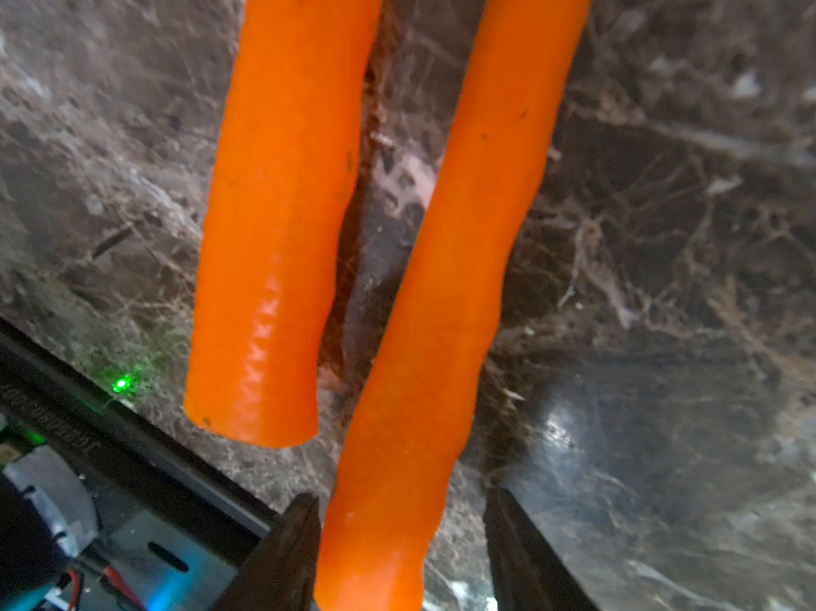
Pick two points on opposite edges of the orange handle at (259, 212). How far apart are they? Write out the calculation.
True size: about 2.6 cm
Endpoints: (209, 205), (339, 225)
Apparent size = sqrt((339 - 209)^2 + (225 - 205)^2) = 132 px
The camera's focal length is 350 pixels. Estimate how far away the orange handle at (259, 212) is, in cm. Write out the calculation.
Distance from the camera = focal length * true size / apparent size = 350 * 2.6 / 132 = 6.9 cm
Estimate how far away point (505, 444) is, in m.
0.095
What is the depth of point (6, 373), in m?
0.113
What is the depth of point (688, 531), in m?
0.095
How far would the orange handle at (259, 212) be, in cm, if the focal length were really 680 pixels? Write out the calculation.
Distance from the camera = focal length * true size / apparent size = 680 * 2.6 / 132 = 13.4 cm
